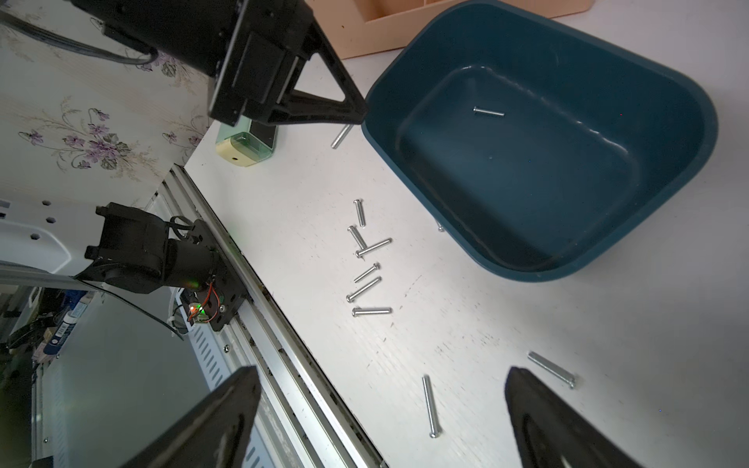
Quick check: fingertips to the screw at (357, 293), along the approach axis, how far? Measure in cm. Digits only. 17.0
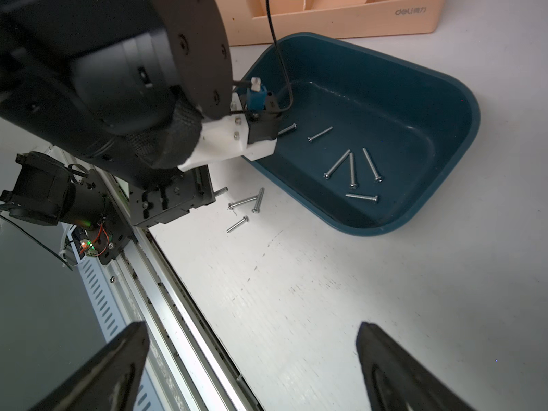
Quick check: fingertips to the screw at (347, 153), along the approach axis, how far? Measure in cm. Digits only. 22.0
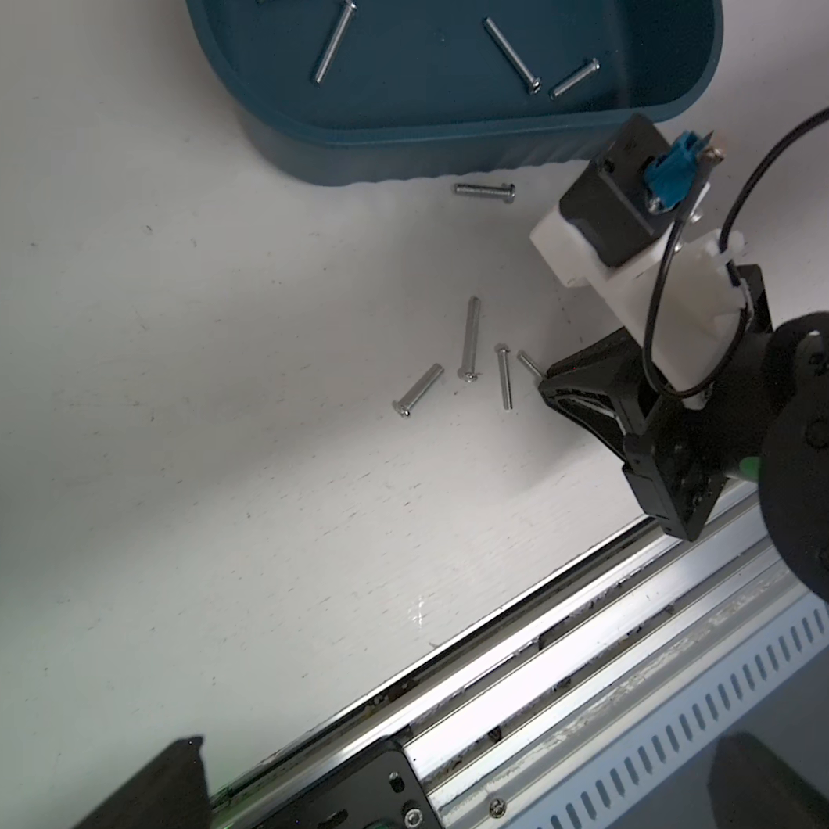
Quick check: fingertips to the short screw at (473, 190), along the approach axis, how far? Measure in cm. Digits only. 26.1
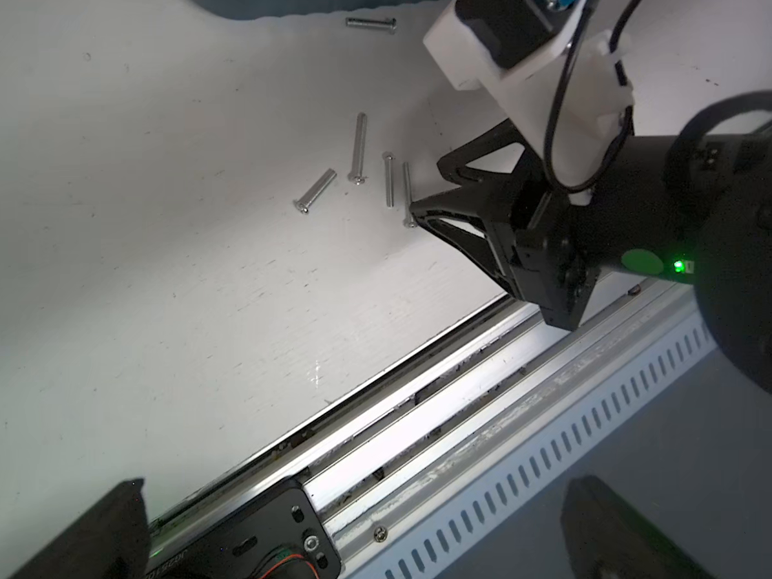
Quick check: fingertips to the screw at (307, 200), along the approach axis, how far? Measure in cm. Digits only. 20.0
